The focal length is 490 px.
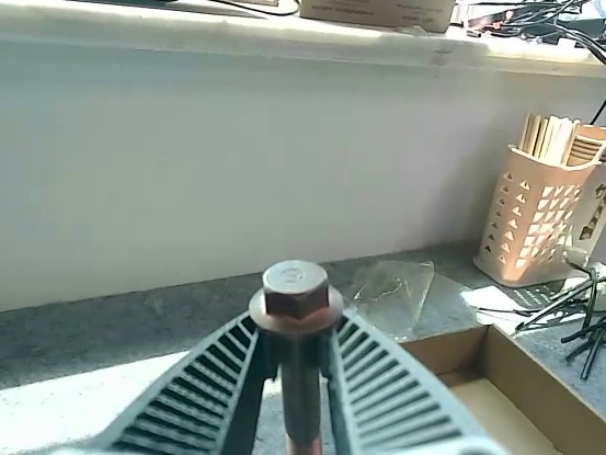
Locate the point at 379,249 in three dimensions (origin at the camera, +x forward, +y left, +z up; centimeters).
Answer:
(63.4, -9.9, -2.8)

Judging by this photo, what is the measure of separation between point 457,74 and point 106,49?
366 millimetres

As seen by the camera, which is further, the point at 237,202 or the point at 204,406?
the point at 237,202

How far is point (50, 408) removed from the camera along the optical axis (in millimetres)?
357

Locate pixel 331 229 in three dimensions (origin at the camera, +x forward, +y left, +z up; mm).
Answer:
(582, -34, -3)

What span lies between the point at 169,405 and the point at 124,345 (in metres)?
0.366

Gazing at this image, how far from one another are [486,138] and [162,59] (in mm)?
404

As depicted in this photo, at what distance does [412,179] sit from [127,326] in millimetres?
363

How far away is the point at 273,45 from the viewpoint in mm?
423

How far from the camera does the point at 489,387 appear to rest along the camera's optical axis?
427mm

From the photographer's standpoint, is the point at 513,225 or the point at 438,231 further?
the point at 438,231

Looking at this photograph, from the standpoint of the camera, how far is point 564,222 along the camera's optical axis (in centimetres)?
58.2

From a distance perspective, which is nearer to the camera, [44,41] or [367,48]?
[44,41]

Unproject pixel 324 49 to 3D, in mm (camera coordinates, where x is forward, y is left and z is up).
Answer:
(443, -19, 157)

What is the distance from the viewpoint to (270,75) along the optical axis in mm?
465

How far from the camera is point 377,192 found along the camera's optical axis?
587 millimetres

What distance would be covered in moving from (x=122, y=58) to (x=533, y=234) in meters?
0.466

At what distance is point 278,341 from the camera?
4.27 inches

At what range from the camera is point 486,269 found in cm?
62.3

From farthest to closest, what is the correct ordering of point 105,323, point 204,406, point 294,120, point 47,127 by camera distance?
point 294,120
point 105,323
point 47,127
point 204,406

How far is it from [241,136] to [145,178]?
0.324 feet

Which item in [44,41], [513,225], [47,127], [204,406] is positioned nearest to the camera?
[204,406]

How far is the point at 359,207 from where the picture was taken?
58.6 cm
